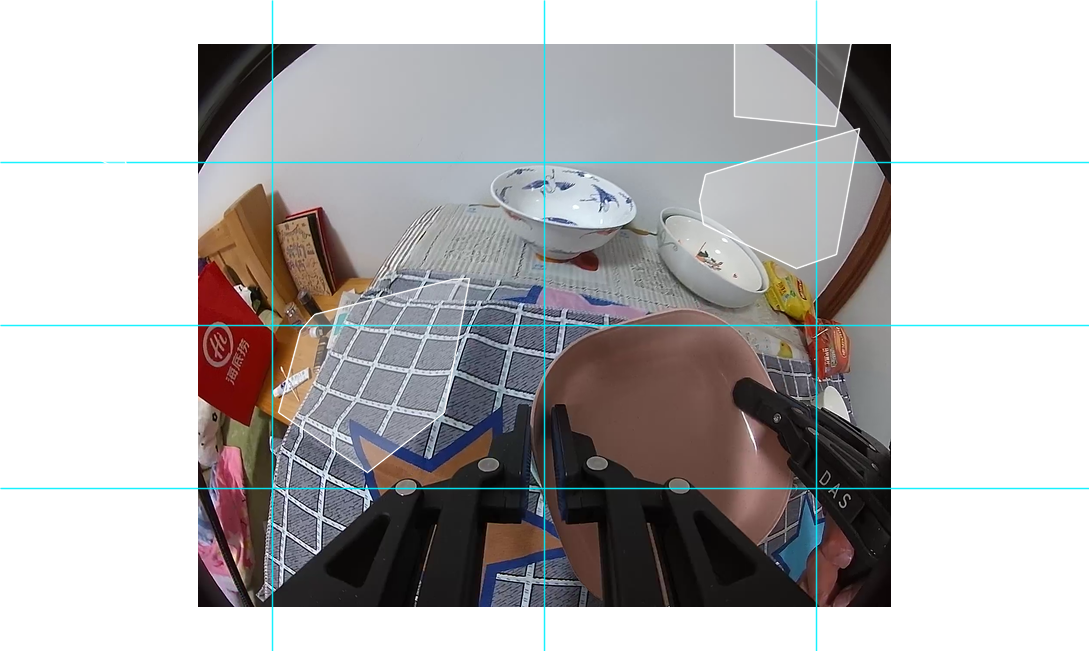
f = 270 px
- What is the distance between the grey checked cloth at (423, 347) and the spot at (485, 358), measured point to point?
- 6.1 cm
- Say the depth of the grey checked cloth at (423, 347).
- 22.7 cm
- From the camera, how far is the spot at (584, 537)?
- 10.4 cm
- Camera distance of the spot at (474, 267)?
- 30.7 cm
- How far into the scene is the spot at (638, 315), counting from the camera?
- 27.2 cm
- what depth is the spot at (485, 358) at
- 22.5 cm
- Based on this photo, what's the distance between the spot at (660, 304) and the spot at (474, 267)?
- 23.4 cm
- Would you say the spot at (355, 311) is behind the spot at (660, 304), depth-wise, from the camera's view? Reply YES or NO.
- NO
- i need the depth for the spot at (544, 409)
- 12.5 cm
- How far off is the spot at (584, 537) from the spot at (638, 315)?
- 22.6 cm
